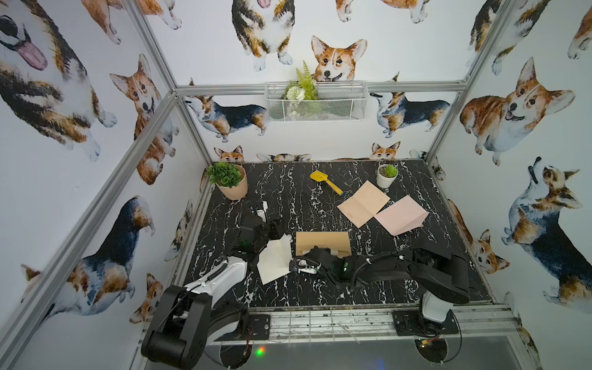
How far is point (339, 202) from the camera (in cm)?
107.8
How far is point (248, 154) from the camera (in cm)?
124.8
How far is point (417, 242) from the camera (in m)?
0.506
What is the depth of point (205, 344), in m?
0.453
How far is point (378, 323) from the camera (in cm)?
77.2
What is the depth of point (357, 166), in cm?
122.8
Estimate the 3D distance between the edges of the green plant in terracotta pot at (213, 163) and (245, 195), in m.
0.189
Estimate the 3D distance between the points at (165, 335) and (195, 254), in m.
0.540
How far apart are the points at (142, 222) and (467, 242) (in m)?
1.259
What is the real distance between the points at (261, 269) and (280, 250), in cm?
10.2
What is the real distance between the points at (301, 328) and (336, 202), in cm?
52.7
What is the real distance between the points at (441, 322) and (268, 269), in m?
0.579
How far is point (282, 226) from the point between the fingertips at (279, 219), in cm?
5.3
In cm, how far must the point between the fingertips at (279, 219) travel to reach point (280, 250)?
13.9
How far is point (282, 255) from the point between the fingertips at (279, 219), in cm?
14.2
